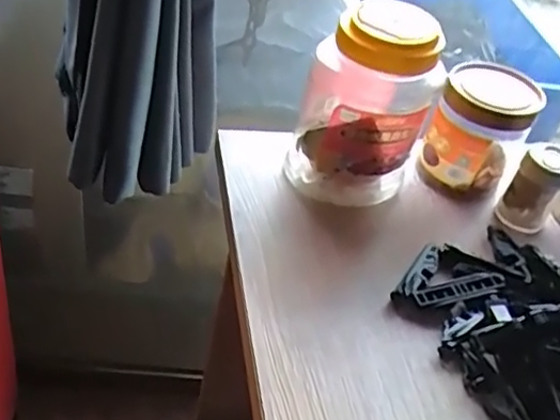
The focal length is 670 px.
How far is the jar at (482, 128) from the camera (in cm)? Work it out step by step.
Edge pixels: (506, 66), (455, 191)
Actual size ≈ 13.0 cm
Size in pixels = √((506 - 455)² + (191 - 66)²) = 135 px
Distance = focal length · actual size / size in pixels = 670 · 13.0 / 135 = 64.5 cm
